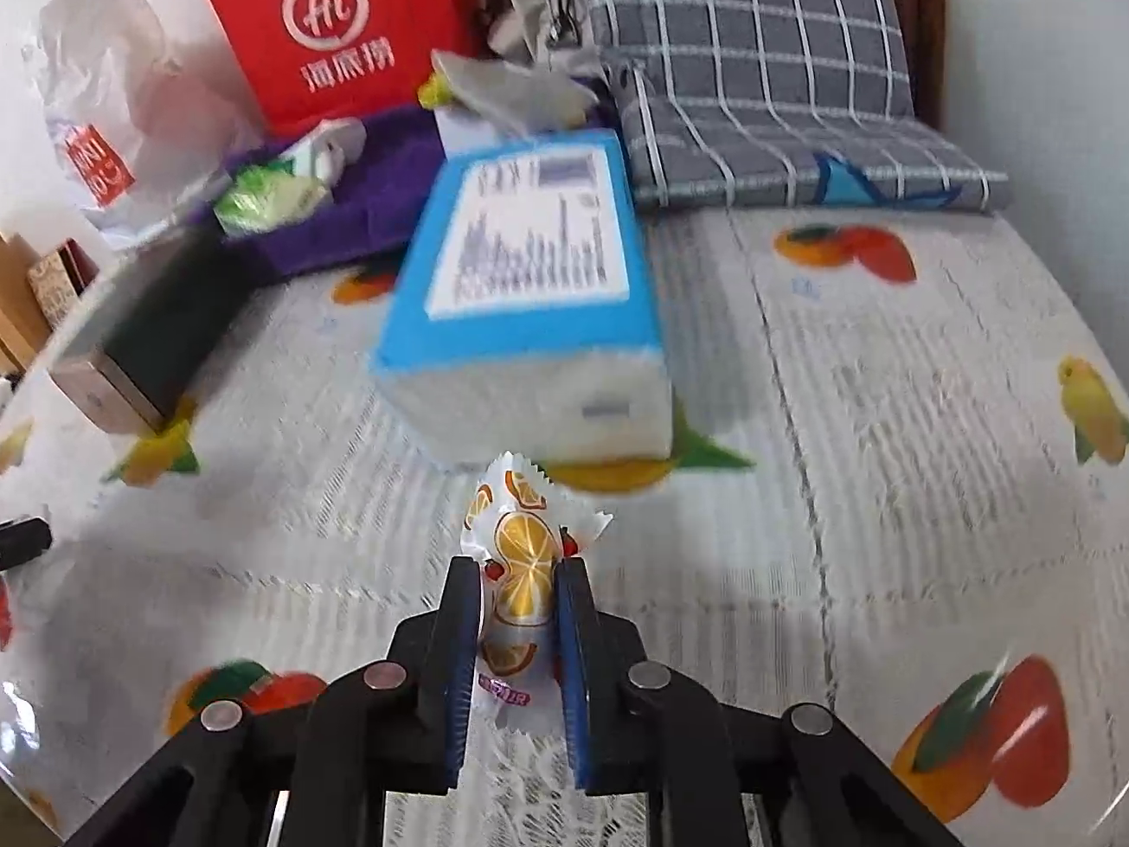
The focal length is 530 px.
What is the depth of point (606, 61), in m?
0.31
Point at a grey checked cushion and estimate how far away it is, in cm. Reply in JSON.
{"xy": [748, 32], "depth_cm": 28.7}
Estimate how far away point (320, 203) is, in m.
0.34
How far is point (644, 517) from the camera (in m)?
0.17
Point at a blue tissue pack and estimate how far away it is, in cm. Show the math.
Location: (532, 291)
Opposite edges: (382, 326), (651, 289)
Size in pixels = √((651 - 382)² + (326 - 289)²) = 272 px
Actual size ≈ 8.6 cm
Depth = focal length · actual size / size in pixels = 530 · 8.6 / 272 = 16.8 cm
